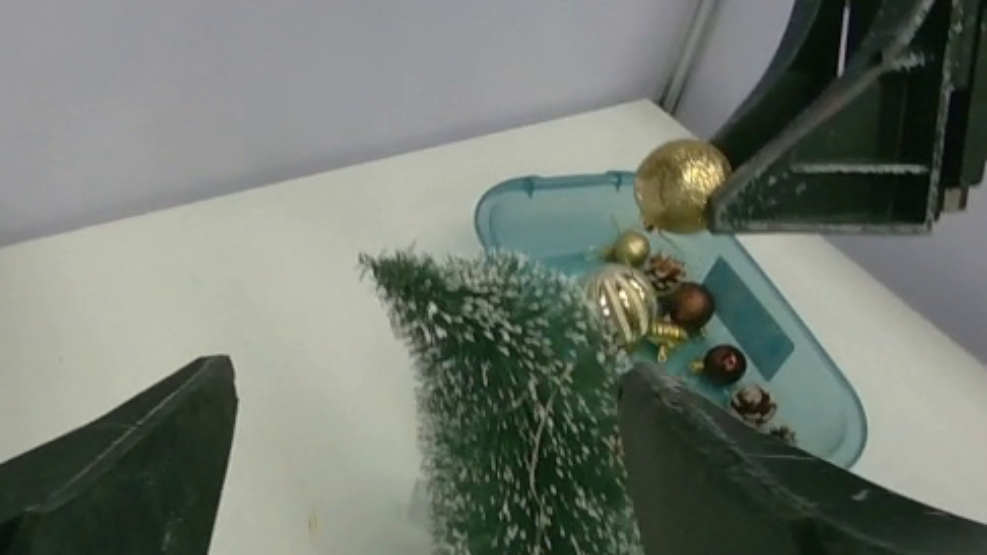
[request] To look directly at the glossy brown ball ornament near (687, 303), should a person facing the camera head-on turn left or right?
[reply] Left.
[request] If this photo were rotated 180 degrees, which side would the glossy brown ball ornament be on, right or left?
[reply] Left.
